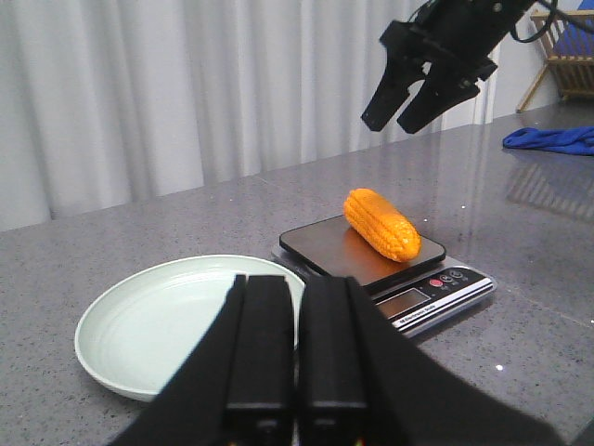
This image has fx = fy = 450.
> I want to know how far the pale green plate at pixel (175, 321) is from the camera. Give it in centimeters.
about 42.3 centimetres
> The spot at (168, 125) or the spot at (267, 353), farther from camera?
the spot at (168, 125)
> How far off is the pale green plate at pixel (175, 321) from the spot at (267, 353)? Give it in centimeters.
about 36.5 centimetres
